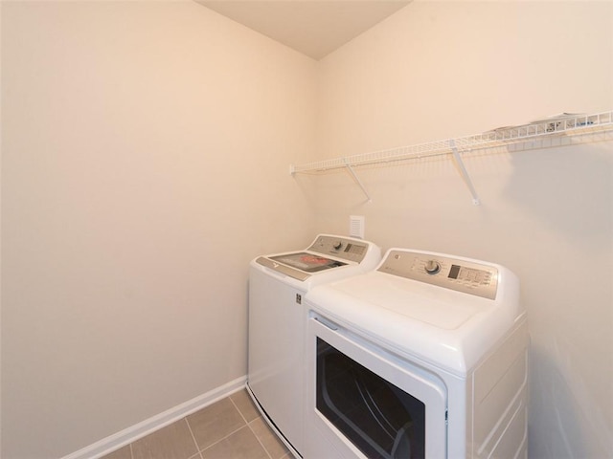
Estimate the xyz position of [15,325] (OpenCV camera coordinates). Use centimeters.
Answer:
(-130, 43, 112)

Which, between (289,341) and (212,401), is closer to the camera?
(289,341)

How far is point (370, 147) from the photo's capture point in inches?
70.5

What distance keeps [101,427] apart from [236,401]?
0.73 m

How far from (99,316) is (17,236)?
0.51 metres

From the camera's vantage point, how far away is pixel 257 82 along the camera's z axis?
5.89ft

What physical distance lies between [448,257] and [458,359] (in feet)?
2.13

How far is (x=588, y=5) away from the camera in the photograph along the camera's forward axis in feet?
3.20

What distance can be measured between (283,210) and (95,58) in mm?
1335

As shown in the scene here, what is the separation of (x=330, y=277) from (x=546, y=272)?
0.95 meters

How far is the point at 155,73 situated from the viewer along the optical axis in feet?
4.58

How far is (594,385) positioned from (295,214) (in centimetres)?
182

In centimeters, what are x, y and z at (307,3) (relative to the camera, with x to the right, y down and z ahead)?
(1, -138, 153)

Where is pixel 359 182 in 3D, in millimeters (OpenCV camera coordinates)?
(373, -332, 1756)

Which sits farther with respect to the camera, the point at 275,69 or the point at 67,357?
the point at 275,69

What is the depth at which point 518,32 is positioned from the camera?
113 cm

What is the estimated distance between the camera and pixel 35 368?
1165 millimetres

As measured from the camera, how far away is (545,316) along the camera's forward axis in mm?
1120

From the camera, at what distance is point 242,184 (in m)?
1.76

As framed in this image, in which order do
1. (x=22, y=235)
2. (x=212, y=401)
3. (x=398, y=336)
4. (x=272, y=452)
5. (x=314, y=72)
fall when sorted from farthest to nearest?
1. (x=314, y=72)
2. (x=212, y=401)
3. (x=272, y=452)
4. (x=22, y=235)
5. (x=398, y=336)

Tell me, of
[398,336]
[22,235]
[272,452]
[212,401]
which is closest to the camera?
[398,336]

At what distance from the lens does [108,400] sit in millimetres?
1352

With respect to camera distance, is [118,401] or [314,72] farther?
[314,72]
